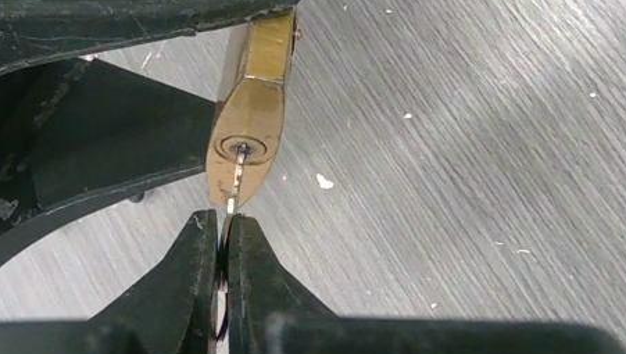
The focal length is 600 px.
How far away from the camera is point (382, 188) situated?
1.018 feet

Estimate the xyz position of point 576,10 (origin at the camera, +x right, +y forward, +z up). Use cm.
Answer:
(9.9, 24.0, 6.4)

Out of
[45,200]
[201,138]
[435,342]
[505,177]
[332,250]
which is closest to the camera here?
[435,342]

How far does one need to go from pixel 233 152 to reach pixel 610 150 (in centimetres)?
16.3

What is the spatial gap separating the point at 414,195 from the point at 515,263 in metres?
0.05

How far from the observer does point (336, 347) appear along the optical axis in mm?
35

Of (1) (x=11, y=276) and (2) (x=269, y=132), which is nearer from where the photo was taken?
(2) (x=269, y=132)

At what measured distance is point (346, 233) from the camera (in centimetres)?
33.1

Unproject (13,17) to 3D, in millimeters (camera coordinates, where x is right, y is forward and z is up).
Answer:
(-56, 104, 30)

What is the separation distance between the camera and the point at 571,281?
0.880ft

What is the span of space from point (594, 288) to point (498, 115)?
3.15 inches

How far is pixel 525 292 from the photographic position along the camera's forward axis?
0.28 m

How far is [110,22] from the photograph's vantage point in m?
0.12

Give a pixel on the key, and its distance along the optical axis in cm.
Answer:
[232, 197], 15.6 cm

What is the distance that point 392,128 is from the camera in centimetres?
29.8

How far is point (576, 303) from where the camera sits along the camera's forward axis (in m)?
0.27

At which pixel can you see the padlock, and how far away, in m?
(253, 103), 0.137 m

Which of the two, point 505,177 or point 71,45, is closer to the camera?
point 71,45

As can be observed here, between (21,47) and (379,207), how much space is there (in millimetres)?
226
